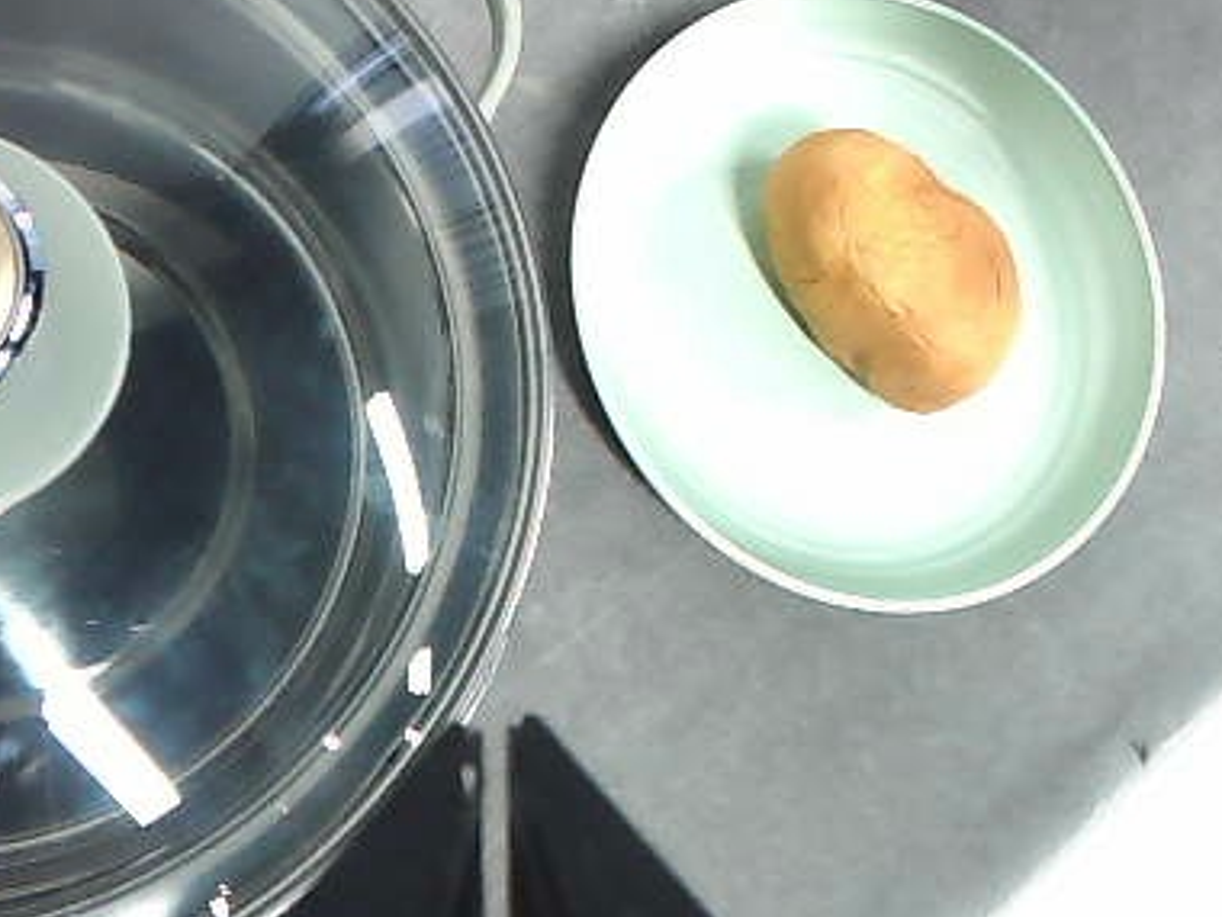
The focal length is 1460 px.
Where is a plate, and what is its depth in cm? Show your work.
Pixel: (869, 506)
Opposite edges: (577, 297), (1162, 297)
Span in the image = 1162 - 577 = 585 px
Real span: about 19.9 cm
Distance = focal length * real span / span in the image = 1460 * 19.9 / 585 = 49.7 cm
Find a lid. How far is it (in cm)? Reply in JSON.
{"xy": [4, 419], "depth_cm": 24.2}
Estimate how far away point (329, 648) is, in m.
0.362
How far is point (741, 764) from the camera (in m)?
0.445
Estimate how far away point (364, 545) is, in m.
0.379
